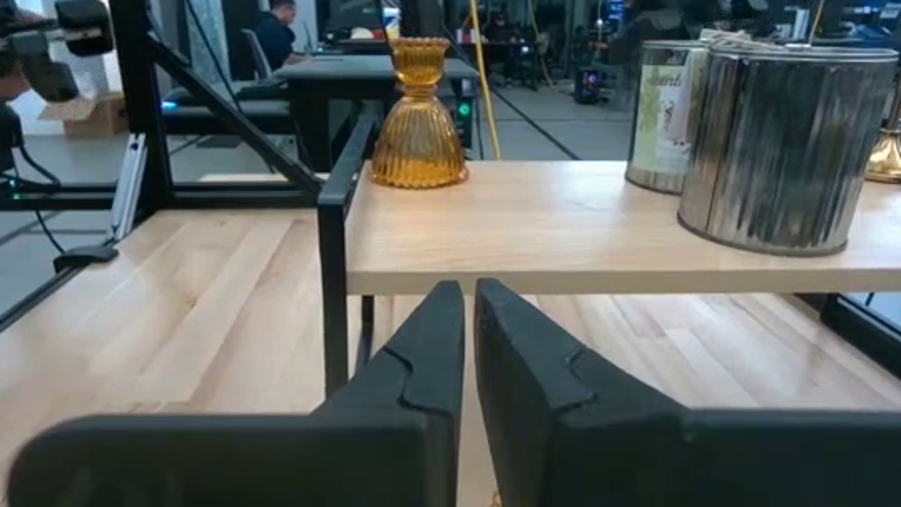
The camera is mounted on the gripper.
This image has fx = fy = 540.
Query: Turning the photo 90 degrees so its right edge becomes the bottom, would the gold candlestick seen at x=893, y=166 be above or below the gripper?
A: below B: above
Result: A: below
Query: Pushing it toward the image centre, which direction does the gold candlestick go: right or left?
A: right B: left
Result: B: left
